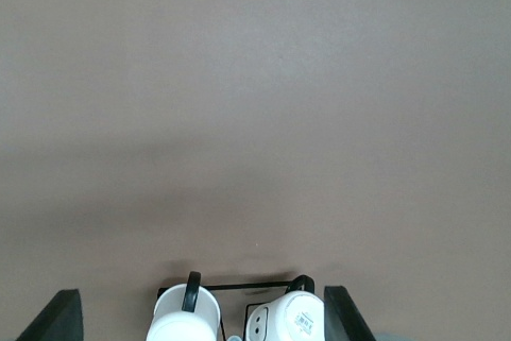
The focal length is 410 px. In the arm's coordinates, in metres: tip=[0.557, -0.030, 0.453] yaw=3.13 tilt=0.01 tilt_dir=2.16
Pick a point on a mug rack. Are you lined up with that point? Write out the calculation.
Mug rack: pixel (303, 282)
Spot straight below the gripper: (218, 146)
Error right in the picture ≈ 0.115 m
Error up in the picture ≈ -0.184 m
Picture right, in the arm's axes = (cos(yaw), sin(yaw)) = (cos(3.13), sin(3.13)) = (-1.000, 0.012)
Picture up, in the arm's axes = (-sin(yaw), cos(yaw)) = (-0.012, -1.000)
Move = error right × picture right + error up × picture up = 0.115 × (-1.000, 0.012) + (-0.184) × (-0.012, -1.000) = (-0.113, 0.185) m
New position = tip + move = (0.557, -0.030) + (-0.113, 0.185) = (0.444, 0.155) m
Distance to move = √((-0.113)² + 0.185²) = 0.217 m
Lined up (within 0.02 m)? 0.217 ≥ 0.02, so no
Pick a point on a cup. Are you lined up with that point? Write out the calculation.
Cup: pixel (182, 334)
Spot straight below the gripper: (218, 146)
Error right in the picture ≈ -0.047 m
Error up in the picture ≈ -0.208 m
Picture right, in the arm's axes = (cos(yaw), sin(yaw)) = (cos(3.13), sin(3.13)) = (-1.000, 0.012)
Picture up, in the arm's axes = (-sin(yaw), cos(yaw)) = (-0.012, -1.000)
Move = error right × picture right + error up × picture up = -0.047 × (-1.000, 0.012) + (-0.208) × (-0.012, -1.000) = (0.049, 0.207) m
New position = tip + move = (0.557, -0.030) + (0.049, 0.207) = (0.606, 0.177) m
Distance to move = √(0.049² + 0.207²) = 0.213 m
Lined up (within 0.02 m)? 0.213 ≥ 0.02, so no
